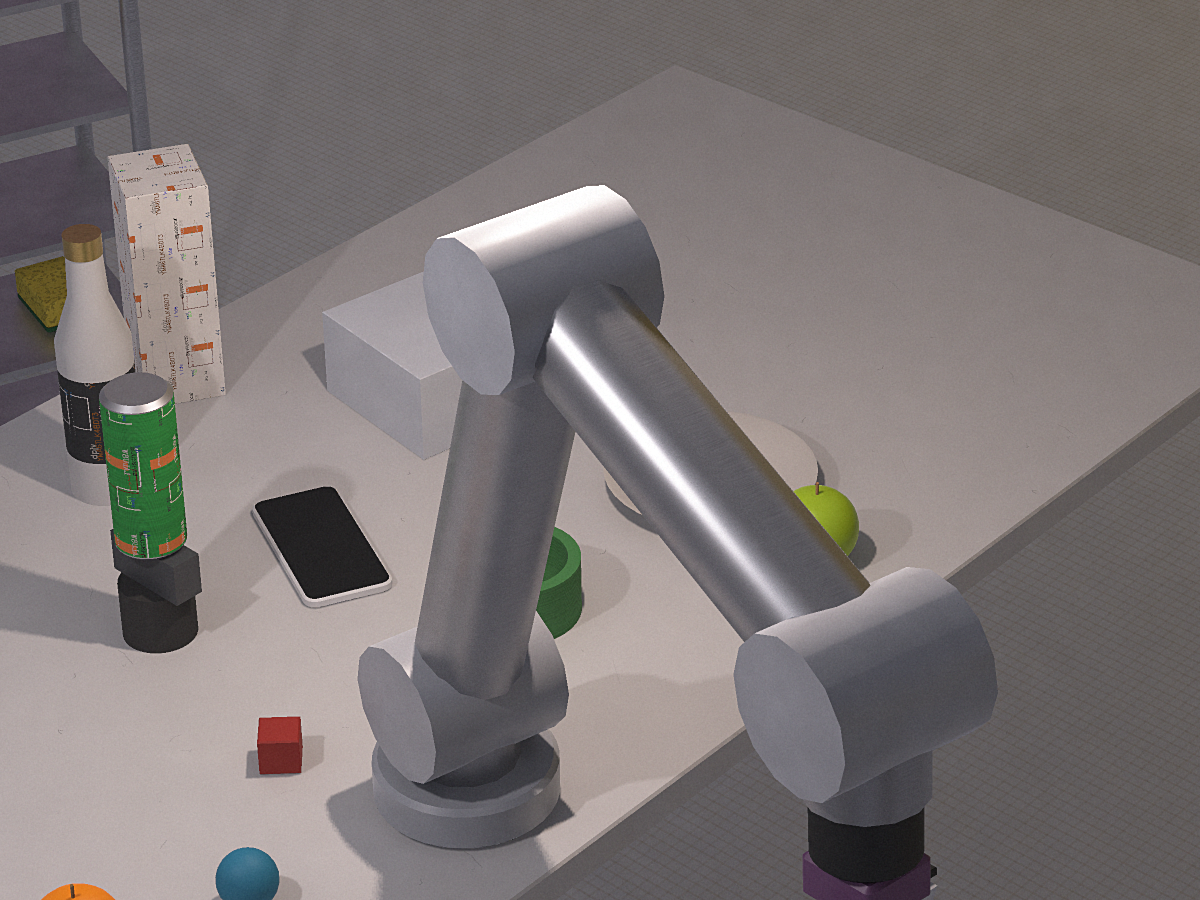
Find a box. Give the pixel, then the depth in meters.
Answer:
(168,268), 2.687 meters

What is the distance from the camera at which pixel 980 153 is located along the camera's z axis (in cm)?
455.0

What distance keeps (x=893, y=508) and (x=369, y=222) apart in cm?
189.9

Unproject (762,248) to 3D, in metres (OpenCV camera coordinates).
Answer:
(0.145, -0.180, 2.964)

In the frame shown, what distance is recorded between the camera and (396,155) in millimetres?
4563

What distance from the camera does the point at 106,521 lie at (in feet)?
8.578

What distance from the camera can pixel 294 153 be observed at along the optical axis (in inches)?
179.94

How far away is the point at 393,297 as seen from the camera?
2.747 metres

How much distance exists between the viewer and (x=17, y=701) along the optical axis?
2422 mm

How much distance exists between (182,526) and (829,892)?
714 mm

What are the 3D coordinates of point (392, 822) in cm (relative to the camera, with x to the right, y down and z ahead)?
(-14.3, 25.7, 229.1)

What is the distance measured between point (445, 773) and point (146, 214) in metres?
0.624

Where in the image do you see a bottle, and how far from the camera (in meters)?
(88, 359), 2.558 meters

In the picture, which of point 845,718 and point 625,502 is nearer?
point 845,718

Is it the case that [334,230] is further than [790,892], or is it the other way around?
[334,230]

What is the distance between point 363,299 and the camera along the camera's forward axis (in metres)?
2.744

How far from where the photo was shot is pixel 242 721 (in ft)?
7.872

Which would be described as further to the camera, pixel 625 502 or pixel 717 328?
pixel 717 328

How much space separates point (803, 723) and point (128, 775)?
70.2 cm
